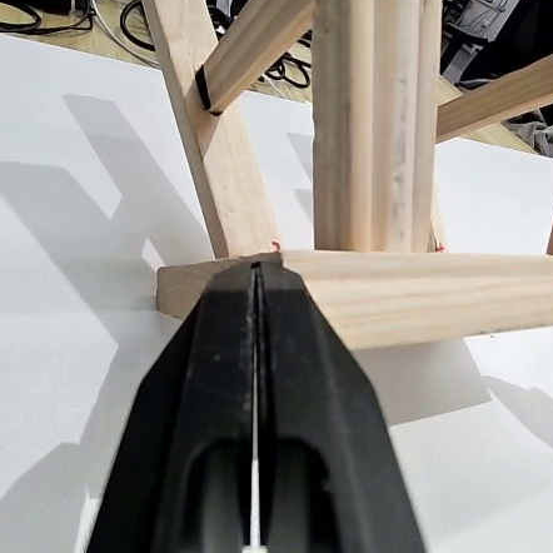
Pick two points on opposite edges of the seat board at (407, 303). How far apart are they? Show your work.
True size: about 2.7 cm
Edge pixels: (407, 343), (409, 254)
Apparent size = sqrt((409 - 407)^2 + (343 - 254)^2) = 89 px
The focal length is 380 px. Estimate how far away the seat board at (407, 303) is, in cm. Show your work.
Distance from the camera = focal length * true size / apparent size = 380 * 2.7 / 89 = 11.5 cm
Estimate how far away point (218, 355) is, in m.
0.065
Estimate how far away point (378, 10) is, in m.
0.109
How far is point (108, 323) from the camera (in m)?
0.194
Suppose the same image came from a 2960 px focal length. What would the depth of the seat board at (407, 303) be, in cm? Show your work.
Distance from the camera = focal length * true size / apparent size = 2960 * 2.7 / 89 = 89.8 cm
